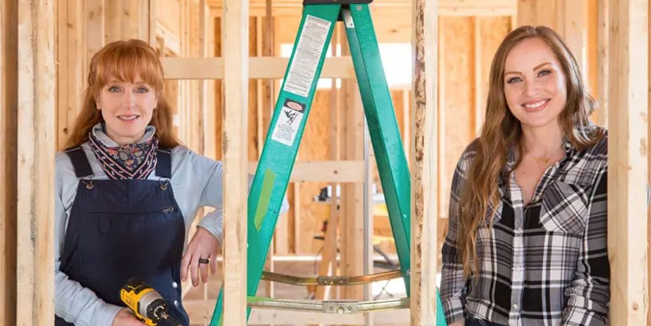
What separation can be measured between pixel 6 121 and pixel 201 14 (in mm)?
3646

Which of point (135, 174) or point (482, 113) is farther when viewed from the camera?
point (482, 113)

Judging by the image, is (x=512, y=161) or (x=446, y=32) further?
(x=446, y=32)

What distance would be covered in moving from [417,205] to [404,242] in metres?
0.21

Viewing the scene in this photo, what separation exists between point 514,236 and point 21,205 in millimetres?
1054

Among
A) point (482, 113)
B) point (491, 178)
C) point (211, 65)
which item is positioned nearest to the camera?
point (491, 178)

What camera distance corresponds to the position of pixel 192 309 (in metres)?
3.48

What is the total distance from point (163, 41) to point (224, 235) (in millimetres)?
5156

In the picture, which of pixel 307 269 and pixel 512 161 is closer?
pixel 512 161

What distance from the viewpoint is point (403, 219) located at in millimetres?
1470

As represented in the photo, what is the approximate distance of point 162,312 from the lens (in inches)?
64.6

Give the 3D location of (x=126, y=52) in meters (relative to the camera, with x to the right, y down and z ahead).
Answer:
(-0.48, -0.27, 1.82)

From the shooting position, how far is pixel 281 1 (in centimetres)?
758

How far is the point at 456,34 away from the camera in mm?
8733

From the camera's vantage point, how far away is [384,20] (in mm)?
8343

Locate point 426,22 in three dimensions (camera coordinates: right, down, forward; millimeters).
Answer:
(176, -244, 1293)

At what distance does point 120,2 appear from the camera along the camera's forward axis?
3234mm

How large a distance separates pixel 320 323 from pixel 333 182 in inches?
26.2

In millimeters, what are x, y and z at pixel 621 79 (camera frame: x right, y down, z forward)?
(561, -157, 1395)

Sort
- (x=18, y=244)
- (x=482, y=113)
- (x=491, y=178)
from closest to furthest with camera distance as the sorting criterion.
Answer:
1. (x=18, y=244)
2. (x=491, y=178)
3. (x=482, y=113)

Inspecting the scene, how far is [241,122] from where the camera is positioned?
4.27 feet

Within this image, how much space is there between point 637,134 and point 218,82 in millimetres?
7779

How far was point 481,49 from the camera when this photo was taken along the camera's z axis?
8620mm
